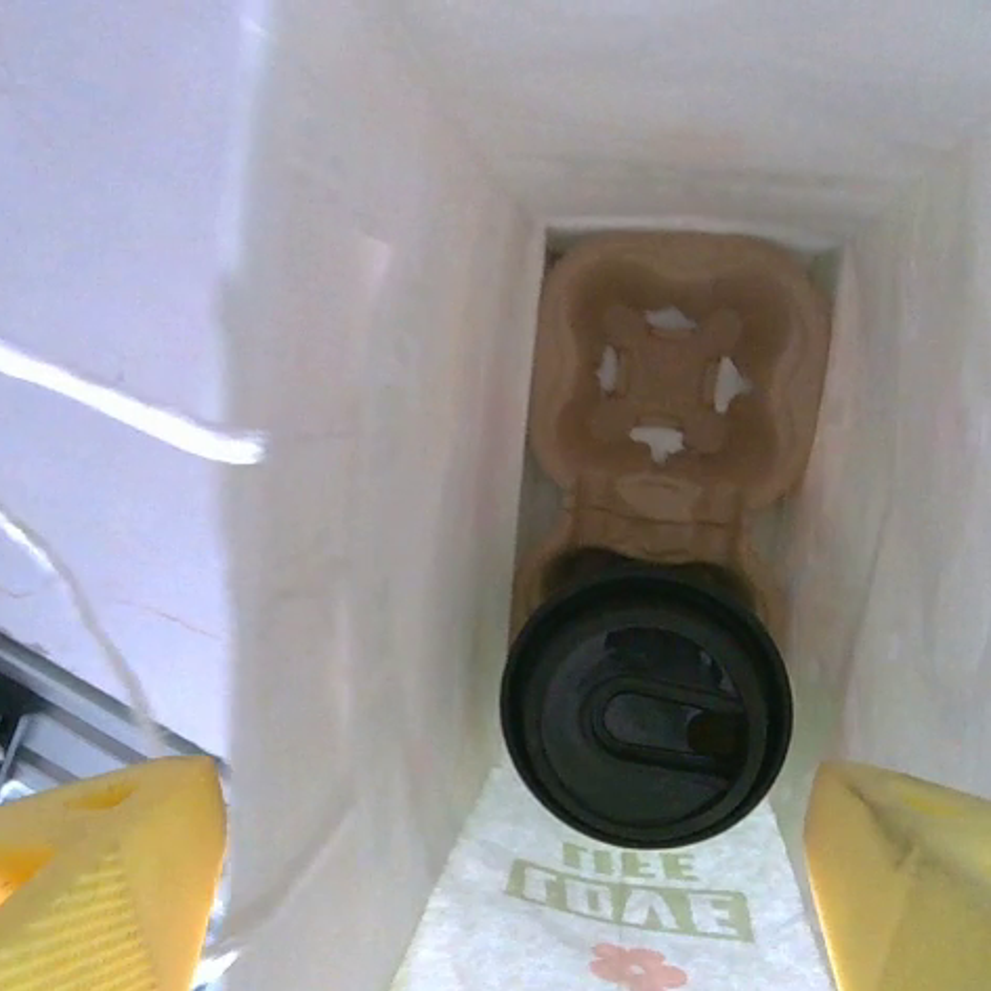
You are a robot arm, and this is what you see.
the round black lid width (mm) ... 84
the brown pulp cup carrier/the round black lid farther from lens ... brown pulp cup carrier
